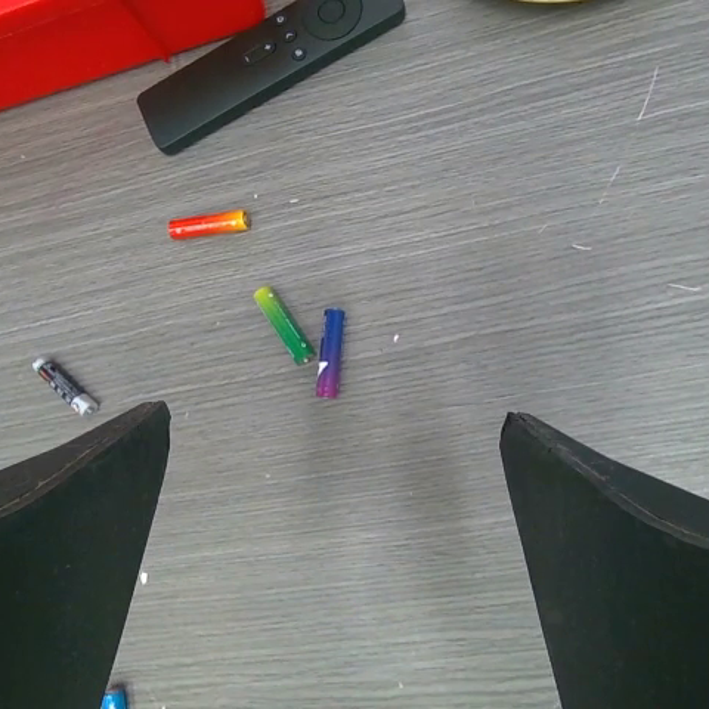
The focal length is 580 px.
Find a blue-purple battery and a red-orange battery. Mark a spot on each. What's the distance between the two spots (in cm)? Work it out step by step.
Blue-purple battery: at (330, 352), depth ≈ 27.5 cm
Red-orange battery: at (207, 225), depth ≈ 29.9 cm
Gap in the image plane ≈ 9.2 cm
Depth gap = 29.9 - 27.5 = 2.4 cm
Straight-line distance = √(gap in the image plane² + depth gap²) = √(9.2² + 2.4²) = 9.5 cm
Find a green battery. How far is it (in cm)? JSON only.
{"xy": [284, 324], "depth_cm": 28.4}
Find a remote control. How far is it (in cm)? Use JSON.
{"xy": [271, 56], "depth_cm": 30.3}
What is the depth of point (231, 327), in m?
0.298
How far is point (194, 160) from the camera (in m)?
0.317
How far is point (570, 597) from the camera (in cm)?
10.6
